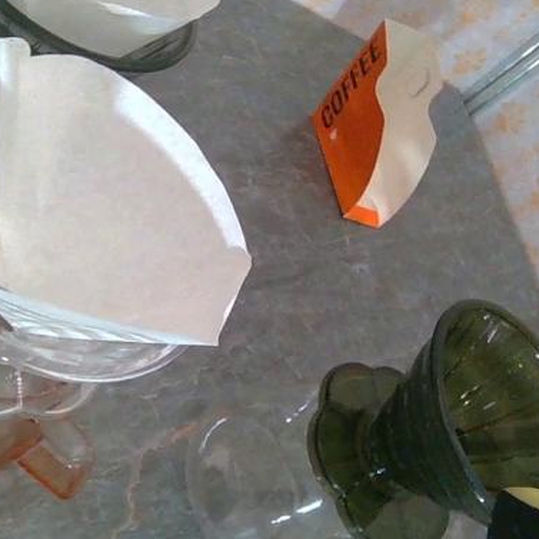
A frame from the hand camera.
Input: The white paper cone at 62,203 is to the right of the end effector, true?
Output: no
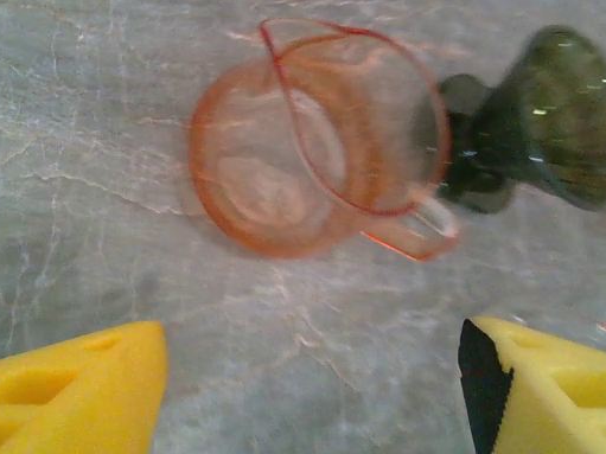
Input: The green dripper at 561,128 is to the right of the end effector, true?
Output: yes
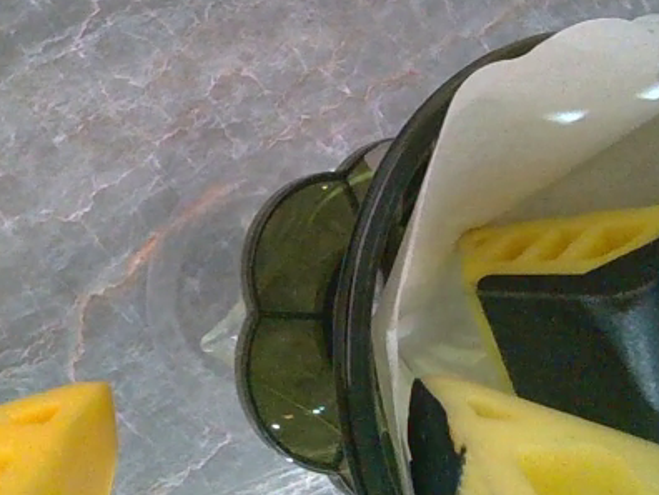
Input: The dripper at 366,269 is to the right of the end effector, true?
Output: yes
